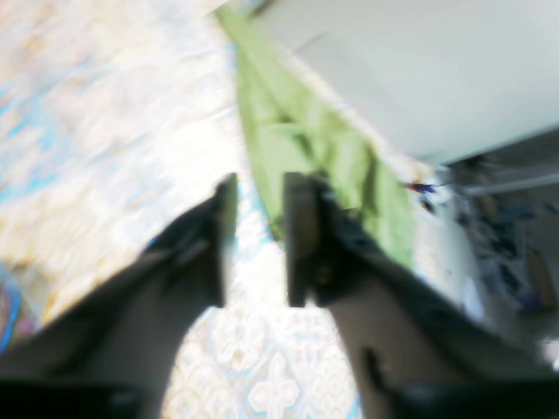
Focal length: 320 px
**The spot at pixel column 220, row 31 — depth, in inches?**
18.5in

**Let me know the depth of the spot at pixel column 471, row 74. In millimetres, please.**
651mm

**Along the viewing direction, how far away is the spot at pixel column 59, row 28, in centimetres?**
29.2cm

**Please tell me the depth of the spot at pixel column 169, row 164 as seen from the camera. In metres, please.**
0.339m

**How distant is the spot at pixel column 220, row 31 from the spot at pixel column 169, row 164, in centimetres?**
25.5cm

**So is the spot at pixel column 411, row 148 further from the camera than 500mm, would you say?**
yep

